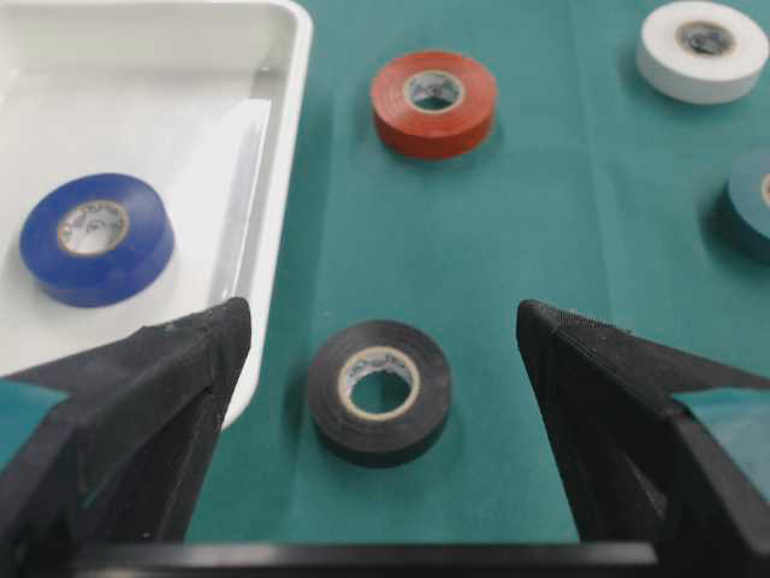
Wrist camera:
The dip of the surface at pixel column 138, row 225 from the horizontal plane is 6 deg.
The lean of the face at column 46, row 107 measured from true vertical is 89 deg.
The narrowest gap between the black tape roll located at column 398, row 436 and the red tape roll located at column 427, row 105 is 12.3 cm.
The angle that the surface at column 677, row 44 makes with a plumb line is 87 deg.
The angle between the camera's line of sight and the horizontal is 56 deg.
